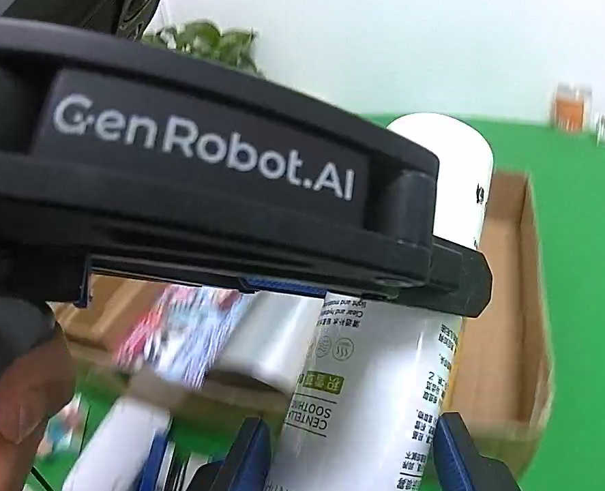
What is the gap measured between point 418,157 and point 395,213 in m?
0.01

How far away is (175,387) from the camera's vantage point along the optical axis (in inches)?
11.81

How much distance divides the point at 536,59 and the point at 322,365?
0.91 meters

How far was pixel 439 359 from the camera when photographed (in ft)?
0.34

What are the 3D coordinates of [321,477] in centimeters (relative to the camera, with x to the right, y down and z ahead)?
(0.4, 5.6, 9.1)

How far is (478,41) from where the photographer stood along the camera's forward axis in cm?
78.0

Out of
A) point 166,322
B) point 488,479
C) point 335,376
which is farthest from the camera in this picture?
point 166,322

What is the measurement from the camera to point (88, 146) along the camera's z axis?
43 millimetres

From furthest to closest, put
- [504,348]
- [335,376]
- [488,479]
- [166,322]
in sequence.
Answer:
[166,322] > [504,348] > [335,376] > [488,479]

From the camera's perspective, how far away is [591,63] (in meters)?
0.68

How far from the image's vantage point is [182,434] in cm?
33.1

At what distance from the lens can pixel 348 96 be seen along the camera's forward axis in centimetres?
98.7

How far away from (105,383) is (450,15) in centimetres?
90.9

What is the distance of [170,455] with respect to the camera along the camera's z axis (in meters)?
0.31

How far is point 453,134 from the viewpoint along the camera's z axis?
0.13 metres

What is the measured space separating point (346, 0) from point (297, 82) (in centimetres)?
25.1

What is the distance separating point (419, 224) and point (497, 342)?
1.116ft

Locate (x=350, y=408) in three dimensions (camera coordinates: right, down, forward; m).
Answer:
(0.011, 0.040, 0.096)

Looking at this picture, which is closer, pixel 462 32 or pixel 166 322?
pixel 166 322

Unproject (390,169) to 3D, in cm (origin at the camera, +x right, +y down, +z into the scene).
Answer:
(1.3, -1.2, 6.3)

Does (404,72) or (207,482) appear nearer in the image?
(207,482)

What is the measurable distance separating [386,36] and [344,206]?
0.95 metres

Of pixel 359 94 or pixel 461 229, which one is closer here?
pixel 461 229
